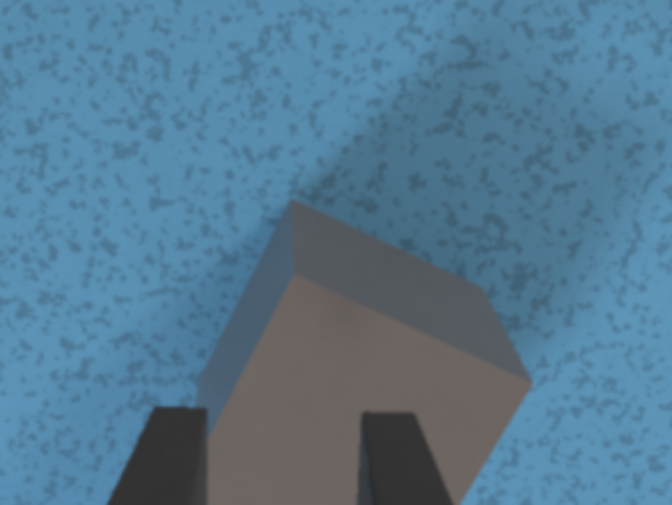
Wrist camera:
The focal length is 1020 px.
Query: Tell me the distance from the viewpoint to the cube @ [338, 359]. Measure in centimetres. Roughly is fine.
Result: 15
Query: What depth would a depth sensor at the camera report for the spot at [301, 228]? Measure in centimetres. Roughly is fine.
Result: 16
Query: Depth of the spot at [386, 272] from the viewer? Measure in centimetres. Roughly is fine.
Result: 16
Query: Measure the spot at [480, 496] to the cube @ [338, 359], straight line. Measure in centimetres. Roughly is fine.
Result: 7
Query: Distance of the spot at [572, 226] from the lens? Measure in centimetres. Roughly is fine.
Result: 18
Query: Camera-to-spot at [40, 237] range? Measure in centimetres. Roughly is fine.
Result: 18
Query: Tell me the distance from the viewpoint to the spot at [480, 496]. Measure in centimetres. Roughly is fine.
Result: 20
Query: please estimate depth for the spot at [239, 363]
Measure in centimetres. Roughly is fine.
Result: 15
